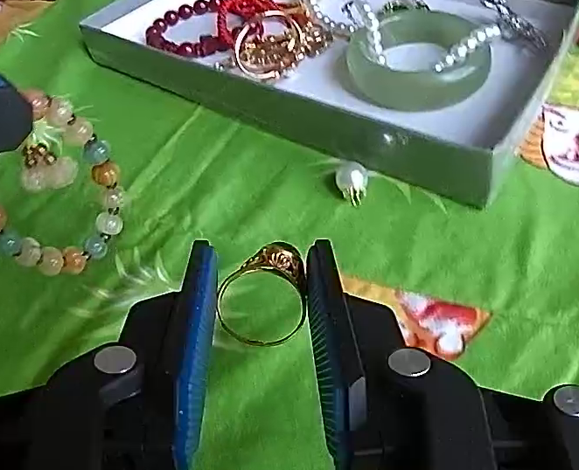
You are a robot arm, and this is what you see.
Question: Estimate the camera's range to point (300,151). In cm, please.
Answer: 25.5 centimetres

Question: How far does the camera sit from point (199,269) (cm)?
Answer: 11.3 centimetres

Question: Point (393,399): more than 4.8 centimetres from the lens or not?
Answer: yes

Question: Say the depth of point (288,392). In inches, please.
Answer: 7.0 inches

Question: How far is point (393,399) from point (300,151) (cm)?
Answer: 18.6 centimetres

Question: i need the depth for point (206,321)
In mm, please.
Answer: 102 millimetres

